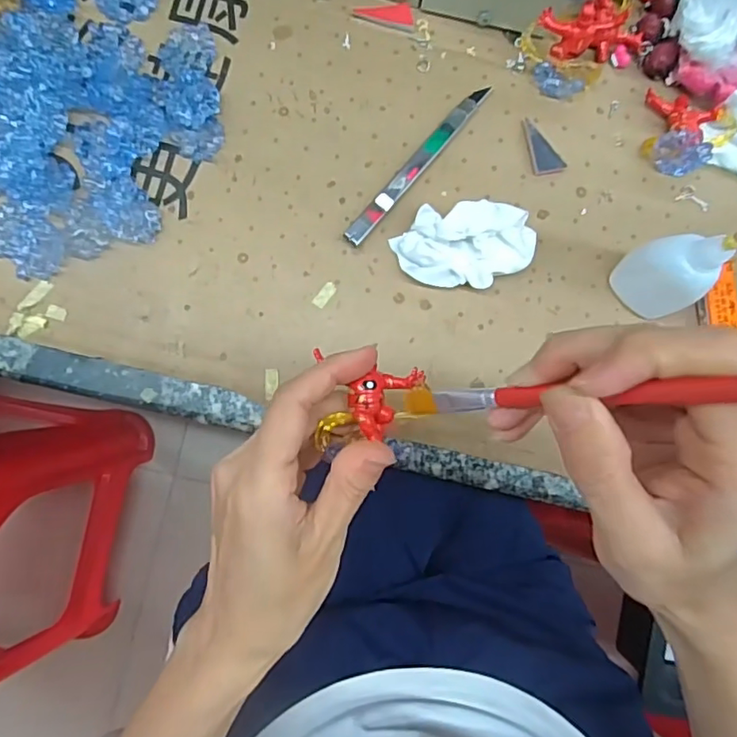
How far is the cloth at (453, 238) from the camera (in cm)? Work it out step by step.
Edges: (388, 244), (536, 244)
Real size parallel to the image plane ≈ 9.0 cm
Size in the image = 536 - 388 = 148 px
Focal length ≈ 560 px
Depth = focal length · real size / size in the image = 560 · 9.0 / 148 = 34.1 cm
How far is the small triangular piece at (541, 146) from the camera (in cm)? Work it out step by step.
Edges: (522, 121), (563, 171)
Real size parallel to the image plane ≈ 4.2 cm
Size in the image = √((563 - 522)² + (171 - 121)²) = 65 px
Depth = focal length · real size / size in the image = 560 · 4.2 / 65 = 36.2 cm
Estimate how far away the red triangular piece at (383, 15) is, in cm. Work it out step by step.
Edges: (351, 12), (414, 17)
Real size parallel to the image plane ≈ 4.1 cm
Size in the image = √((414 - 351)² + (17 - 12)²) = 63 px
Depth = focal length · real size / size in the image = 560 · 4.1 / 63 = 36.4 cm
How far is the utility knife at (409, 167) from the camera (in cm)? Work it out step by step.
Edges: (486, 87), (349, 243)
Real size parallel to the image plane ≈ 13.2 cm
Size in the image = √((486 - 349)² + (243 - 87)²) = 208 px
Depth = focal length · real size / size in the image = 560 · 13.2 / 208 = 35.5 cm
